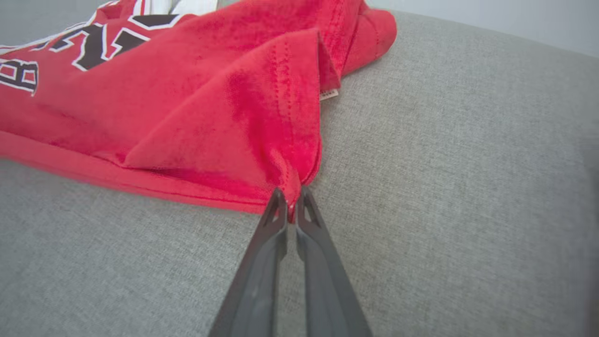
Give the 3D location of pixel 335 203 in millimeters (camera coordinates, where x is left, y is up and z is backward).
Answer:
(-19, -19, -117)

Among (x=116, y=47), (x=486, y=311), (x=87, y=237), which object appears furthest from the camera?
(x=116, y=47)

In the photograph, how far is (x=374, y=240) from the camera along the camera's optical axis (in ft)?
0.35

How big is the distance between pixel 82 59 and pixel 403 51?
0.23 metres

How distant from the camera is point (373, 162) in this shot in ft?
0.42

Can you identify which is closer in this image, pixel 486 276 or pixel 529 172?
pixel 486 276

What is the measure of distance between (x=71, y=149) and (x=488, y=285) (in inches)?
9.30

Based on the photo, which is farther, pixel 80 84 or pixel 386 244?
pixel 80 84

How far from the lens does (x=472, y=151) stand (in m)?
0.13

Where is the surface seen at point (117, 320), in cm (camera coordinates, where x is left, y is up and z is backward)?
(8.4, -7.1, -10.2)

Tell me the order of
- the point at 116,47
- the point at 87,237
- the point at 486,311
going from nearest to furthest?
the point at 486,311
the point at 87,237
the point at 116,47

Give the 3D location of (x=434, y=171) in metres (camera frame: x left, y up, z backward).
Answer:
(-0.074, -0.002, -0.123)

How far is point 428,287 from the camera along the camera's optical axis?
9.8 cm

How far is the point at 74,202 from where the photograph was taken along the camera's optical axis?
0.13 meters

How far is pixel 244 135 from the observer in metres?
0.11

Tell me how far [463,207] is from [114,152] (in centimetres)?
19.5

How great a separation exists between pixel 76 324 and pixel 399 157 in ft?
0.60

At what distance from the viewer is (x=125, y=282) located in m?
0.11

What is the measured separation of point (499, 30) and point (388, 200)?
233 mm

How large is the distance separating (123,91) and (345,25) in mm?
137

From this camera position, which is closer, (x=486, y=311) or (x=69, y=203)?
(x=486, y=311)

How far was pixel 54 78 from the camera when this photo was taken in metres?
0.13

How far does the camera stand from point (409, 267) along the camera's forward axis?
0.334 feet
